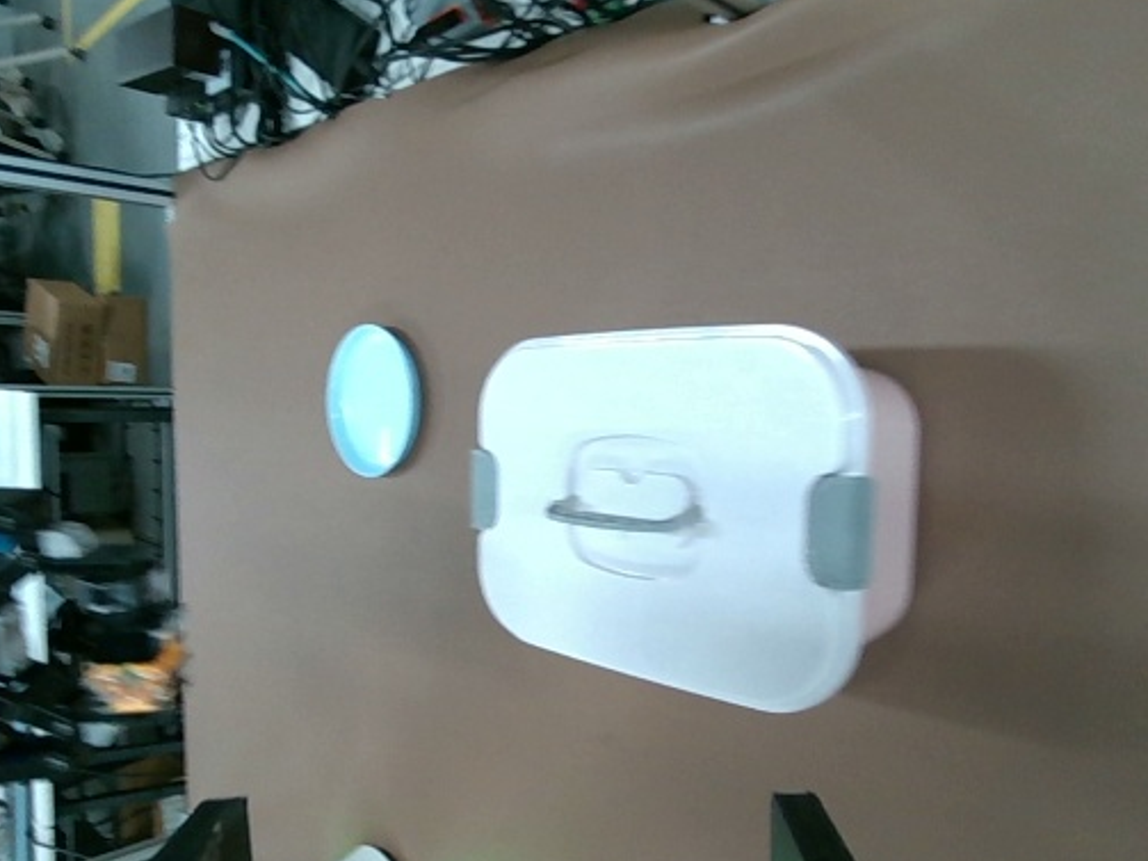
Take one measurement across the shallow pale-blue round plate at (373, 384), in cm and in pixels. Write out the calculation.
True size ≈ 18.3 cm
Edges: (374, 325), (374, 476)
Size in pixels = 476 − 325 = 151 px
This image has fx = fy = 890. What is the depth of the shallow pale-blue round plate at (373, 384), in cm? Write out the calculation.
Distance from the camera = focal length × true size ÷ size in pixels = 890 × 18.3 ÷ 151 = 107.9 cm
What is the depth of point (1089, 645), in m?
0.552
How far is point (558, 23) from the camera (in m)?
0.839
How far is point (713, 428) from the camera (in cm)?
55.7
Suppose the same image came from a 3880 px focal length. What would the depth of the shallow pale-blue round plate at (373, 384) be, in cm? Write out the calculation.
Distance from the camera = focal length × true size ÷ size in pixels = 3880 × 18.3 ÷ 151 = 470.2 cm
